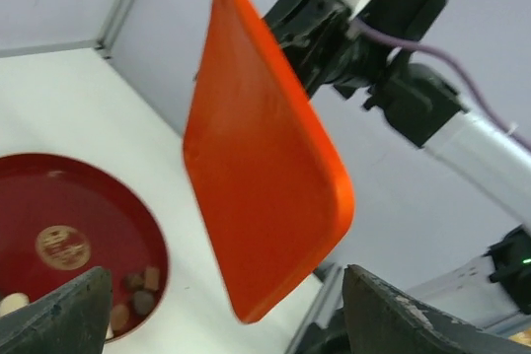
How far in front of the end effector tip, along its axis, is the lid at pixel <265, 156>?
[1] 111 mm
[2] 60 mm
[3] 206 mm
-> [1]
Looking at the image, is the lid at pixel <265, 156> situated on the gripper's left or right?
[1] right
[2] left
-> [1]
